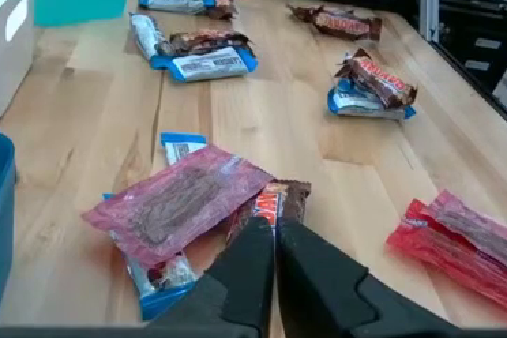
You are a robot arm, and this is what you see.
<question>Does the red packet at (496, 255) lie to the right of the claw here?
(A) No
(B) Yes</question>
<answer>B</answer>
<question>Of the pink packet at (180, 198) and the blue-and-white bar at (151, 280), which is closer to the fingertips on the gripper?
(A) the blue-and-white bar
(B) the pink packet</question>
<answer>A</answer>
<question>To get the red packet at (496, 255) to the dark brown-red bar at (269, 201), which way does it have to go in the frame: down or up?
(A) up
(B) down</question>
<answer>A</answer>
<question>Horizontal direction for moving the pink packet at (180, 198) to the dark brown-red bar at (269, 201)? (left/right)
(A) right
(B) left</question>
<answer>A</answer>
